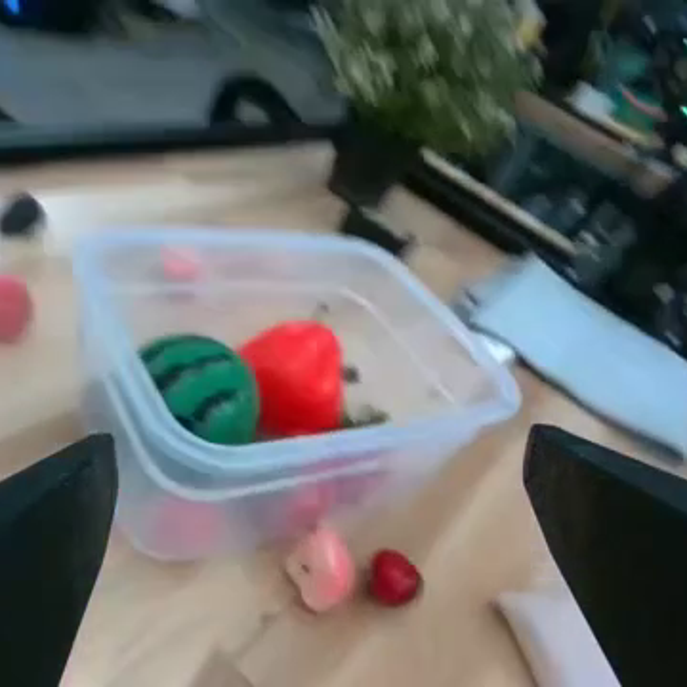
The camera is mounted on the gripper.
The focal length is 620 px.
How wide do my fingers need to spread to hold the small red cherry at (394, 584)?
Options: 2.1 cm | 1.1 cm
2.1 cm
